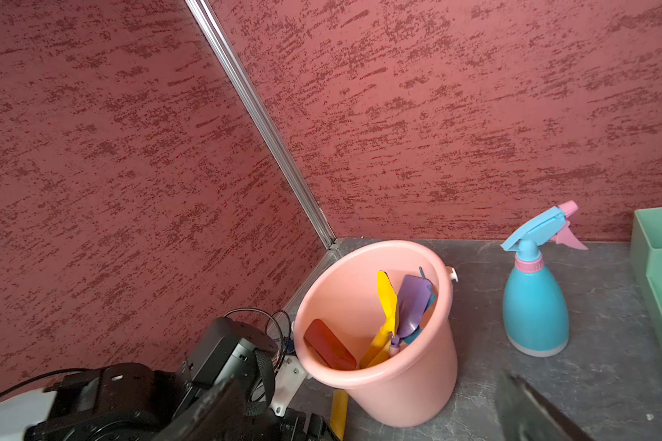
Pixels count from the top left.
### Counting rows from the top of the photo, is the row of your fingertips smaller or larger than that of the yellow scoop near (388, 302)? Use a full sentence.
The row number is larger for the fingertips.

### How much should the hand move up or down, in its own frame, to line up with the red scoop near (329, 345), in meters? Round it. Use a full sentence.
In the tool frame, the vertical correction needed to align with the red scoop near (329, 345) is 0.20 metres down.

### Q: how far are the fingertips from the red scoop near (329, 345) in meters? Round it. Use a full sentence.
The Euclidean distance from the gripper fingertips to the red scoop near (329, 345) is 0.29 metres.

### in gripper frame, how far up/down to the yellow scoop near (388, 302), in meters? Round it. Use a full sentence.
In the tool frame, the vertical correction needed to align with the yellow scoop near (388, 302) is 0.15 metres down.

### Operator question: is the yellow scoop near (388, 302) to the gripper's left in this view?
No.

